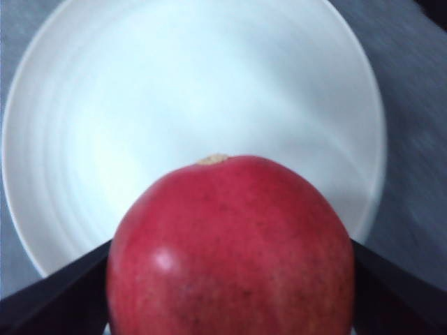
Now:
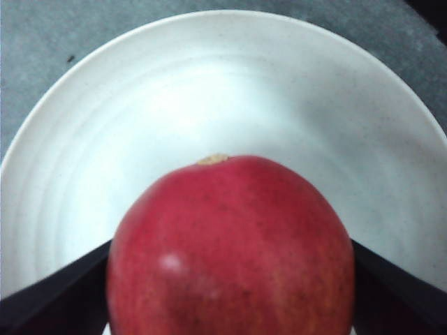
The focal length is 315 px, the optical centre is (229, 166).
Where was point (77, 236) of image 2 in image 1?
[75, 151]
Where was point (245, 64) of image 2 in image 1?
out of view
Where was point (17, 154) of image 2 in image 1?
[23, 82]
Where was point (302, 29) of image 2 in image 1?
out of view
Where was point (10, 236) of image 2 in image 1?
[22, 149]
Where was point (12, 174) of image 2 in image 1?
[20, 99]
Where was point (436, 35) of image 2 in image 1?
out of view
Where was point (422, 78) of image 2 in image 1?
out of view
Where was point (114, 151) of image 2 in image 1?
[100, 81]
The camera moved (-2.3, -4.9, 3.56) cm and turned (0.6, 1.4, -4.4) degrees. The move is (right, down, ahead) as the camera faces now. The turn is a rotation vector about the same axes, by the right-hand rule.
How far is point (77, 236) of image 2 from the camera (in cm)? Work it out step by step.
In image 1: (75, 151)
Lens distortion: small
Corrected for the turn = (75, 151) rotated by (-0.6, -1.4, 4.4) degrees = (67, 142)
Disparity in y = 142 − 236 = -94 px
Pixels from centre = 142 − 166 = -24 px
Depth = (focal length × move down − pixels from centre × move ahead) ÷ disparity = (315 × (-4.9) − (-24) × 3.56) ÷ (-94) = (-1543.5 − (-85.44)) ÷ (-94) = -1458.06 ÷ (-94) = 15.5 cm
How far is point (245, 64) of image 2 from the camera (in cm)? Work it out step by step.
In image 1: out of view, so can't triangulate
Estimated depth ≈ 14.4 cm
